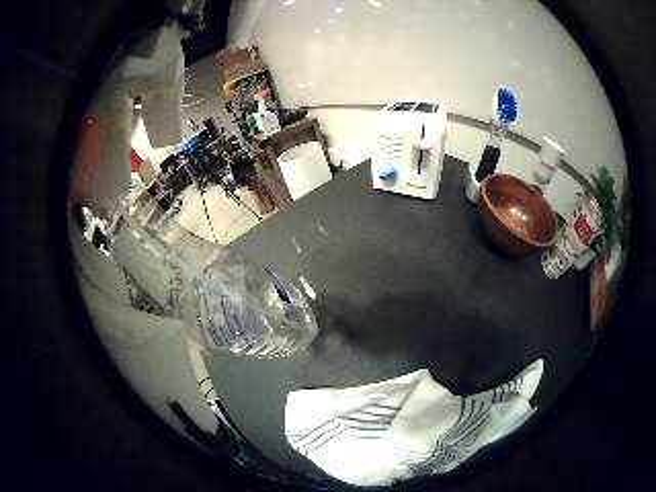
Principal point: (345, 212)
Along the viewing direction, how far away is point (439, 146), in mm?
245 millimetres

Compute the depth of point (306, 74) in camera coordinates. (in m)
0.845 metres

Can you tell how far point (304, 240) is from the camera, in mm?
309 millimetres

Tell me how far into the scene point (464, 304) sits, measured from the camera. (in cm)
17.1 centimetres

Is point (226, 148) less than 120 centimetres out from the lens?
no

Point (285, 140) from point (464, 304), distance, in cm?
112.1 centimetres

